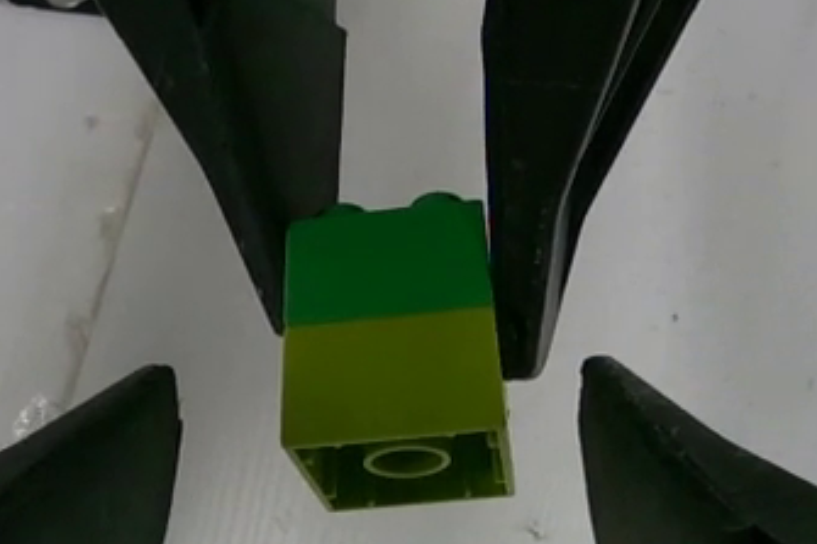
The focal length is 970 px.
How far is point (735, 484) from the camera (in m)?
0.09
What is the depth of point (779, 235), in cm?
33.0
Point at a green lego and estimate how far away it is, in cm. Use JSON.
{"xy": [393, 386], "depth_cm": 13.9}
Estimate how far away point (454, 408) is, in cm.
13.6
